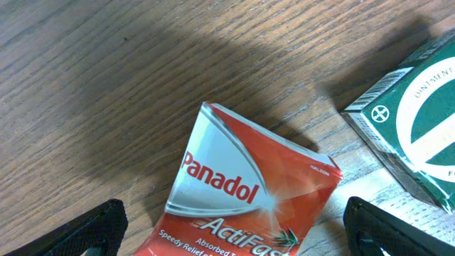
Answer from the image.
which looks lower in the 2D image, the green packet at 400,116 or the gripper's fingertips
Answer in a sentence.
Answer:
The gripper's fingertips are lower in the 2D image.
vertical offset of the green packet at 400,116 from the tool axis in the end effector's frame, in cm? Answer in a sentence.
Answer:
The up/down offset of the green packet at 400,116 from the tool axis, in the end effector's frame, is 3.1 cm up.
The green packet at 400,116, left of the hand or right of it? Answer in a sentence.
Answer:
Horizontally, the green packet at 400,116 is offset from the gripper to the right.
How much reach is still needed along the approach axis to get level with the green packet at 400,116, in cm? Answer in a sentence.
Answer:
Measured along the approach axis, the fingertips are short of the green packet at 400,116 by 2.6 cm.
